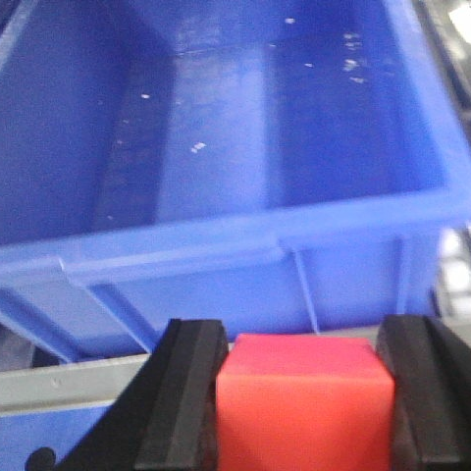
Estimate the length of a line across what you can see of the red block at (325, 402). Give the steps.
Actual size ≈ 3.1 cm
Edge pixels: (216, 402), (393, 402)
Size in pixels = 393 − 216 = 177 px
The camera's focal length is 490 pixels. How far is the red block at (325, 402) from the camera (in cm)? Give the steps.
Depth = focal length × actual size ÷ size in pixels = 490 × 3.1 ÷ 177 = 8.6 cm
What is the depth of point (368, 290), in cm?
36.8
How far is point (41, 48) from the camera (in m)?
0.468
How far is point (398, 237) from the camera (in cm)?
31.4
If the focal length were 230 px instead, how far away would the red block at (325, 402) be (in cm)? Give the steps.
Depth = focal length × actual size ÷ size in pixels = 230 × 3.1 ÷ 177 = 4.0 cm
